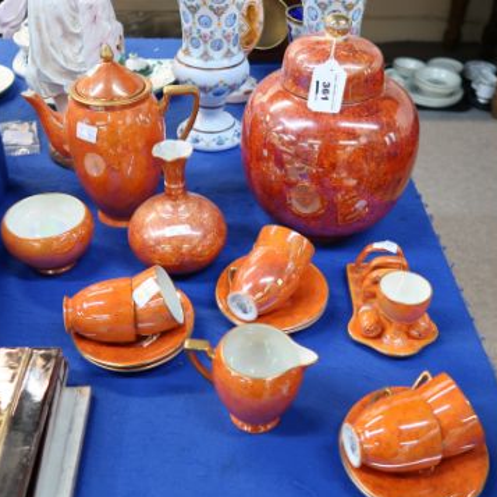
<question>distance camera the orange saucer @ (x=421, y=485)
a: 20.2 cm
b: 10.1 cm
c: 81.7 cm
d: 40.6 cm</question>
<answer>c</answer>
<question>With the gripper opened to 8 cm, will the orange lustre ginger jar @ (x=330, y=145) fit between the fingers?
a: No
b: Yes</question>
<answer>a</answer>
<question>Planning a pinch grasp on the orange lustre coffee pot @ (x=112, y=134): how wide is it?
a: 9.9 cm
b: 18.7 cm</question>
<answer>b</answer>
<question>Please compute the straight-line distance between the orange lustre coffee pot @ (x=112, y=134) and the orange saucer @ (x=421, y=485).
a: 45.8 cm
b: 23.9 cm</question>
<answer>a</answer>
